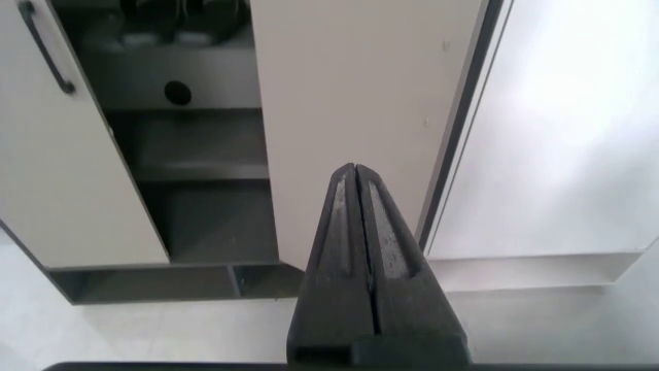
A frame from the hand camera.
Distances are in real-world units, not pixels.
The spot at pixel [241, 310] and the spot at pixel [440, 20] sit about 20.2 inches from each other.
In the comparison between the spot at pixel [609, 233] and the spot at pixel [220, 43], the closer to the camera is the spot at pixel [220, 43].
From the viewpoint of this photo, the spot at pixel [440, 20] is 8.8 inches away.
